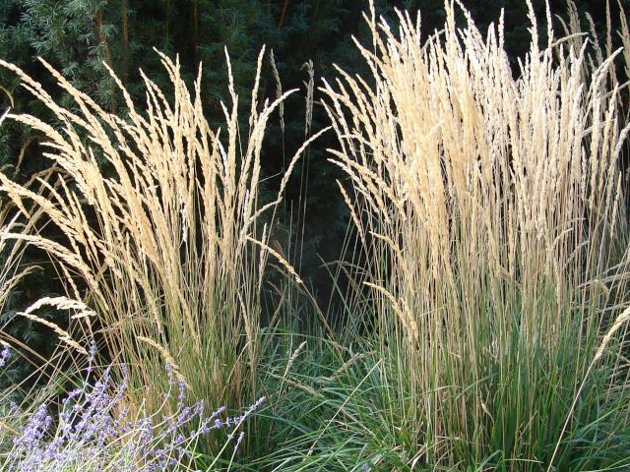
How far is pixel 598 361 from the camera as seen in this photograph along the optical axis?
274 centimetres

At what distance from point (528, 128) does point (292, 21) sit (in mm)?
2083

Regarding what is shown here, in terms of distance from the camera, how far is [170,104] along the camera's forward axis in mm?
3815

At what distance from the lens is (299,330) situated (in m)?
3.75

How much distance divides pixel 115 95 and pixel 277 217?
1.01 metres

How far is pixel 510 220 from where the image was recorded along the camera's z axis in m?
2.45

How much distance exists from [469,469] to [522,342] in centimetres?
38

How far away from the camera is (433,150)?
7.30 ft

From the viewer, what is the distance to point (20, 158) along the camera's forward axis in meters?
3.20

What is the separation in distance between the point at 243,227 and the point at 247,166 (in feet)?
0.62

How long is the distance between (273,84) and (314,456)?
2.24 metres

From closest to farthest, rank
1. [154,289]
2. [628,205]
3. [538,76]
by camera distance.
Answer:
1. [538,76]
2. [154,289]
3. [628,205]

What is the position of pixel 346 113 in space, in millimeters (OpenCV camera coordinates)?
(172, -661, 4667)

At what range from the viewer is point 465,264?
8.16 feet

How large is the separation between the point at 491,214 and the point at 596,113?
0.46 meters

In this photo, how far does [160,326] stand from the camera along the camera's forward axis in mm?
2583

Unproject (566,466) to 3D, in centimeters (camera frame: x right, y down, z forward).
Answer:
(71, 65, 247)

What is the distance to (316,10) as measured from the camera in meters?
4.33

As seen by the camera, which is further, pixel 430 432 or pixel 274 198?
pixel 274 198

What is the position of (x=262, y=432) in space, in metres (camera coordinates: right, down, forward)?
(-0.17, 0.63, 2.79)

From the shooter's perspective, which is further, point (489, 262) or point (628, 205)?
point (628, 205)

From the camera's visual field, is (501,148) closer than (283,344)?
Yes

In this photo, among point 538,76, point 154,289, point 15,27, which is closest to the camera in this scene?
point 538,76
